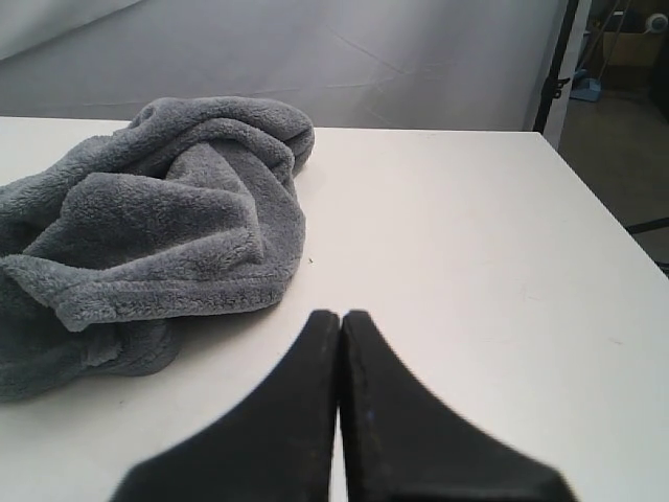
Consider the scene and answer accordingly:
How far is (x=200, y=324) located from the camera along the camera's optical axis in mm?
362

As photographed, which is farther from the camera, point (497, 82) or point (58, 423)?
point (497, 82)

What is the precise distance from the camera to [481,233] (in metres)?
0.475

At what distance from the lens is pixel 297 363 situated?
90 mm

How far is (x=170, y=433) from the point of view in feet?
0.952

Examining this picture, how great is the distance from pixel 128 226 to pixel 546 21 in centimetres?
96.0

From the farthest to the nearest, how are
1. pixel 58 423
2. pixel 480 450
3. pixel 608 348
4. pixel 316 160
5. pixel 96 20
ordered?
pixel 96 20
pixel 316 160
pixel 608 348
pixel 58 423
pixel 480 450

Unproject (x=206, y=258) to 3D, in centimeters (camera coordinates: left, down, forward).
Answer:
(7.9, 1.8, 32.0)

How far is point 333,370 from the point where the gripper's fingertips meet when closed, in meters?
0.028

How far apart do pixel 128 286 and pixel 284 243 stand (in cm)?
13.6

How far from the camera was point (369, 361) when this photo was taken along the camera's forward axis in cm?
9.1

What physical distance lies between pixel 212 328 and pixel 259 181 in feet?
0.446

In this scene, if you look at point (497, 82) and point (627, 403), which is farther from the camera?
point (497, 82)

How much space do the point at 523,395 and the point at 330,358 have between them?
0.894 feet

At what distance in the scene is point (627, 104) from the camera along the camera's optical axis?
3.159 metres

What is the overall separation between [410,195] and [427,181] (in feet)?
0.122

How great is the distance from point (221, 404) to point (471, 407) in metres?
0.151

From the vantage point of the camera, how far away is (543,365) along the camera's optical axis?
0.346 m

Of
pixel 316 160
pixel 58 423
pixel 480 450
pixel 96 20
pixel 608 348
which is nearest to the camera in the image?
pixel 480 450

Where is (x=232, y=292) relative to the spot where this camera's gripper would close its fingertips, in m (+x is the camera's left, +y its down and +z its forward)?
(0.067, 0.007, 0.211)

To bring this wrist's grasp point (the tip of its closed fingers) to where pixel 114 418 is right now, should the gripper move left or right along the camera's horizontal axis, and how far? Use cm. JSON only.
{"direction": "left", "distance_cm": 12.6}

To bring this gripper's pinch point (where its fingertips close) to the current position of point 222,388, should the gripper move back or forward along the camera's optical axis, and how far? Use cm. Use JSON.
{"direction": "forward", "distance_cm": 19.7}

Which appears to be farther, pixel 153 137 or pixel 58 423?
pixel 153 137

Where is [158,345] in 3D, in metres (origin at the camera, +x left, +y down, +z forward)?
(0.108, 0.071, 0.319)

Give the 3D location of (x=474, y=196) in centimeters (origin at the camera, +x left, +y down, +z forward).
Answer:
(-14.5, -3.5, 53.4)

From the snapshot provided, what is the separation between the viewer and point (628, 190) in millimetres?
2219

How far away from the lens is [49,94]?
3.512ft
